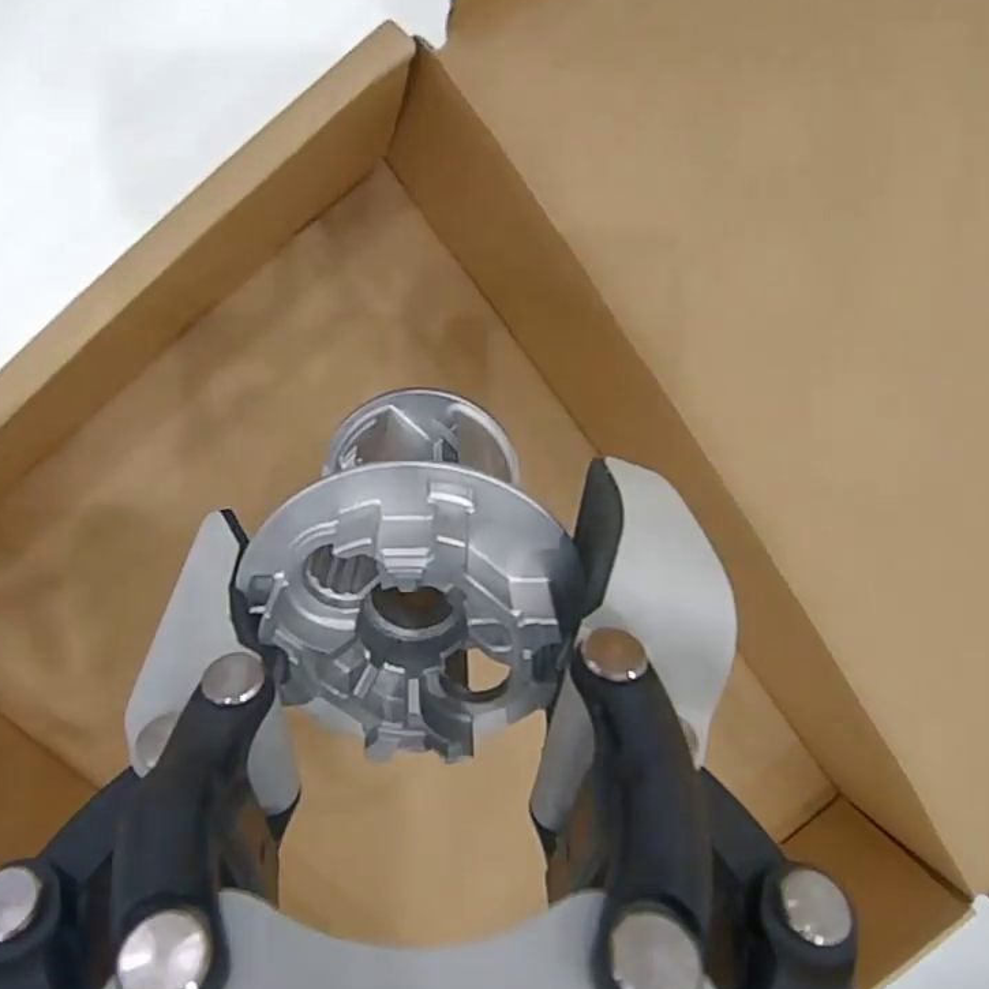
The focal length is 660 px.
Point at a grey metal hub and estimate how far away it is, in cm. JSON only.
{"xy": [415, 555], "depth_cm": 10.6}
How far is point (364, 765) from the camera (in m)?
0.247
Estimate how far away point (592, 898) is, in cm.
6.2
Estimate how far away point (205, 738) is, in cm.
7.8
